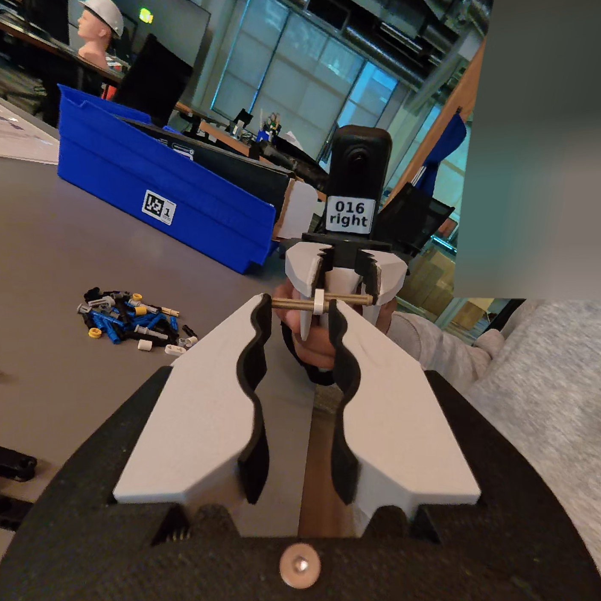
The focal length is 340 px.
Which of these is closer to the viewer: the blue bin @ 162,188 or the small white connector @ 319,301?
the small white connector
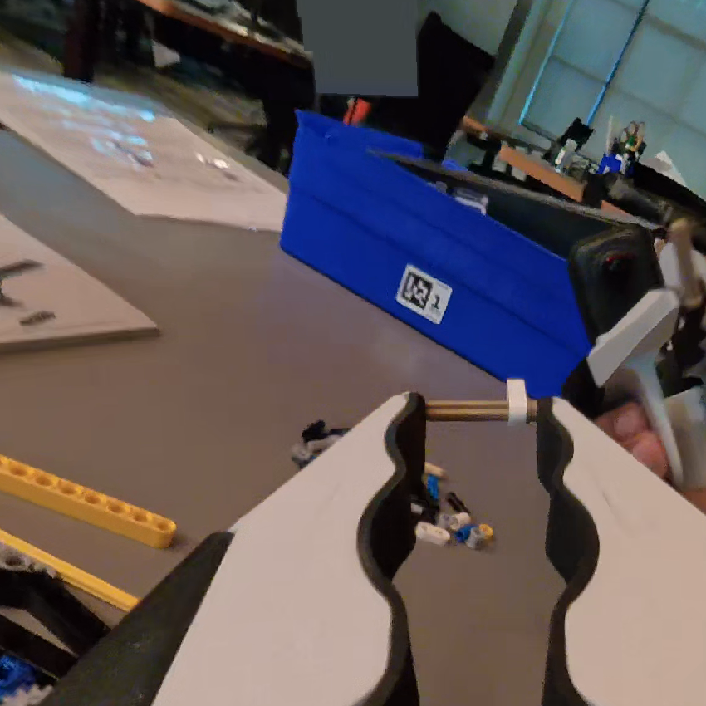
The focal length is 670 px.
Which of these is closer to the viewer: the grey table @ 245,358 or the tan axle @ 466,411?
the tan axle
